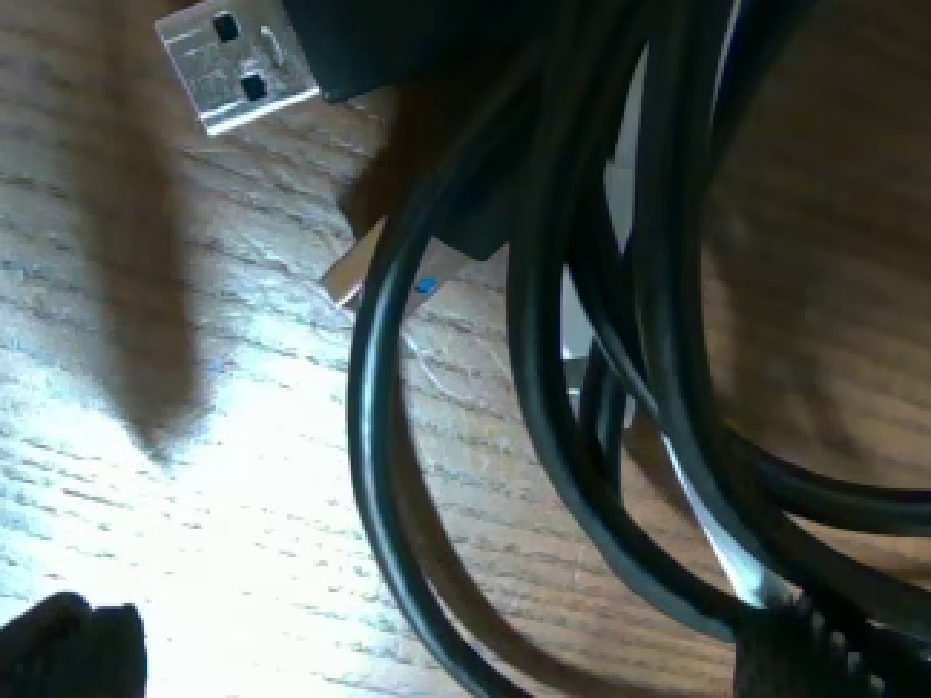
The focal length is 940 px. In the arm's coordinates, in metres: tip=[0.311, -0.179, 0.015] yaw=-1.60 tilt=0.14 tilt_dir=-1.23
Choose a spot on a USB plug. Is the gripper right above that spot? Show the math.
USB plug: pixel (248, 58)
Spot straight below the gripper: (414, 523)
Offset right in the image ≈ -0.017 m
Offset up in the image ≈ 0.056 m
Image right, in the arm's axes = (cos(yaw), sin(yaw)) = (cos(-1.60), sin(-1.60)) = (-0.029, -1.000)
Image up, in the arm's axes = (-sin(yaw), cos(yaw)) = (1.000, -0.029)
Move = offset right * image right + offset up * image up = -0.017 * (-0.029, -1.000) + 0.056 * (1.000, -0.029) = (0.056, 0.015) m
New position = tip + move = (0.311, -0.179) + (0.056, 0.015) = (0.367, -0.164) m
Length of the move = sqrt(0.056^2 + 0.015^2) = 0.058 m
Lined up (within 0.02 m)? 0.058 >= 0.02, so no
